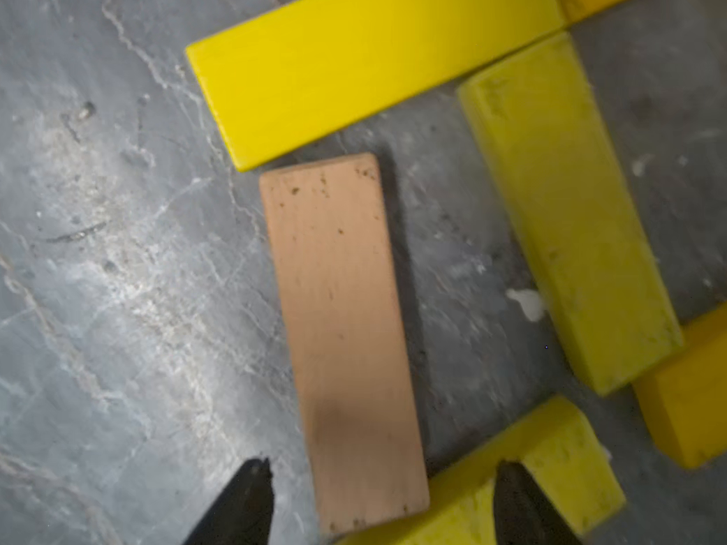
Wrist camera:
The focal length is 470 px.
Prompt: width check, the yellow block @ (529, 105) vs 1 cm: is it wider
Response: Yes.

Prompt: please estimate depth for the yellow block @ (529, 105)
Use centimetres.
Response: 11.7 cm, roughly.

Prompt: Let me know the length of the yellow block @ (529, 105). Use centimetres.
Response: Probably 8.6 cm.

